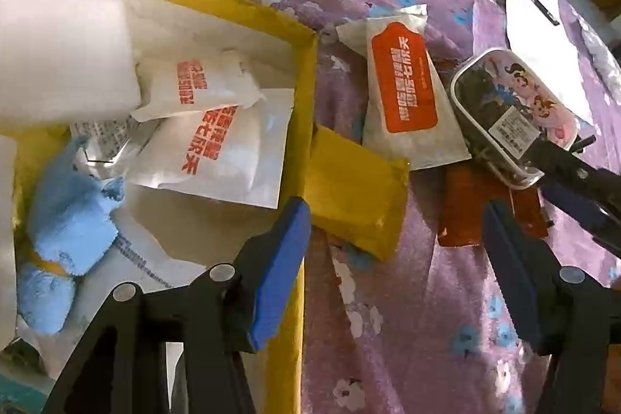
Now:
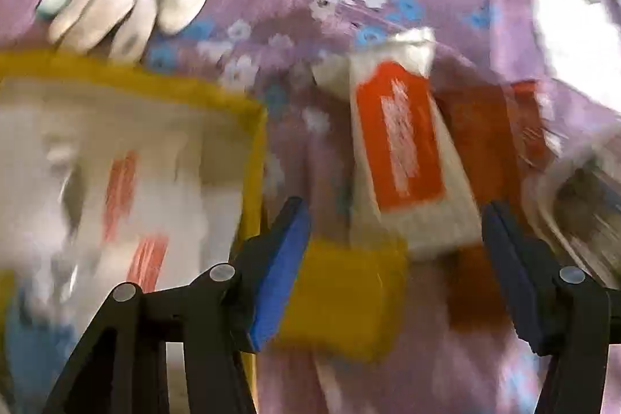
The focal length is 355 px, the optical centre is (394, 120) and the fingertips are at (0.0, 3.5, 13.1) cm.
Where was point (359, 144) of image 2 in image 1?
[373, 82]
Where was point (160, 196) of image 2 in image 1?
[227, 83]
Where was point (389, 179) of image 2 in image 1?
[395, 107]
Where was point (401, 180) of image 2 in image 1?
[404, 110]
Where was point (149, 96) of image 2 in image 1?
[219, 15]
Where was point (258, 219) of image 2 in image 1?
[310, 113]
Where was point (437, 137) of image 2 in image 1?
[432, 82]
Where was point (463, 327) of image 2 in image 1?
[450, 245]
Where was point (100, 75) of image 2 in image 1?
out of view
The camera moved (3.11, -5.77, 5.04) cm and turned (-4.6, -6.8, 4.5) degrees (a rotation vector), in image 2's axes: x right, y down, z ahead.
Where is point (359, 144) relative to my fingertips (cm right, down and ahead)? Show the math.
In image 1: (373, 82)
Lens distortion: small
Without the rotation = (373, 82) rotated by (4.6, 6.8, -4.5) degrees = (411, 53)
Shift in y = 53 − 144 = -91 px
Pixels from centre = 53 − 120 = -67 px
Depth = (focal length × move down − pixels from centre × move ahead) / shift = (355 × (-5.77) − (-67) × 5.04) / (-91) = (-2048.35 − (-337.68)) / (-91) = -1710.67 / (-91) = 18.8 cm
Right of the camera = (x − centre x) × depth / focal length = (359 − 394) × 18.8 / 355 = -1.9 cm
Down from the camera = (y − centre y) × depth / focal length = (144 − 120) × 18.8 / 355 = 1.3 cm
Offset = (right, down, depth) − fingertips = (-1.9, 1.3, 18.8) − (0.0, 3.5, 13.1) = (-1.9, -2.2, 5.7) cm
Between the fingers? no
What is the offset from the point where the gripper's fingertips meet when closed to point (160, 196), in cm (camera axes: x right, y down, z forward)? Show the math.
In image 1: (227, 83)
Lens distortion: too large to triangulate
Depth ≈ 11.8 cm
Right of the camera ≈ -9.4 cm
Down from the camera ≈ 3.0 cm
Offset = (right, down, depth) − fingertips = (-9.4, 3.0, 11.8) − (0.0, 3.5, 13.1) = (-9.4, -0.5, -1.3) cm
Between the fingers? no
